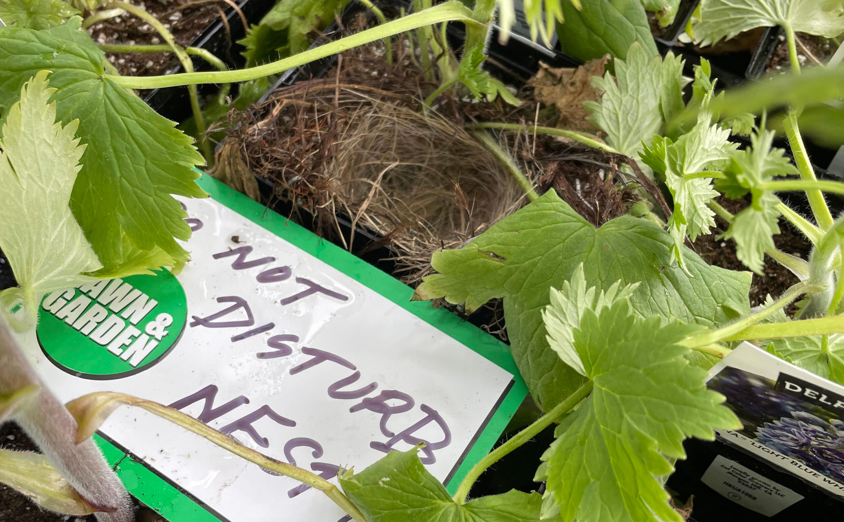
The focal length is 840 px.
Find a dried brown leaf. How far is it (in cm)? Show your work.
Location: (569, 91)
Endpoints: (557, 126), (590, 60)
Apparent size = √((590 − 557)² + (126 − 60)²) = 74 px
True size ≈ 2.7 cm
Distance = focal length × true size / apparent size = 840 × 2.7 / 74 = 30.6 cm
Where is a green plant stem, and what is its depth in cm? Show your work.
Location: (801, 147)
Endpoints: (786, 25), (821, 228)
Apparent size = √((821 − 786)² + (228 − 25)²) = 206 px
True size ≈ 6.1 cm
Distance = focal length × true size / apparent size = 840 × 6.1 / 206 = 24.9 cm
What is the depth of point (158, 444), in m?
0.24
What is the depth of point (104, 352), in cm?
24.8
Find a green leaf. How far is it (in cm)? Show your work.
Location: (555, 261)
Endpoints: (425, 279), (749, 281)
Apparent size = √((749 − 425)² + (281 − 279)²) = 324 px
True size ≈ 9.2 cm
Distance = focal length × true size / apparent size = 840 × 9.2 / 324 = 23.9 cm
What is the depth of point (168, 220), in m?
0.24
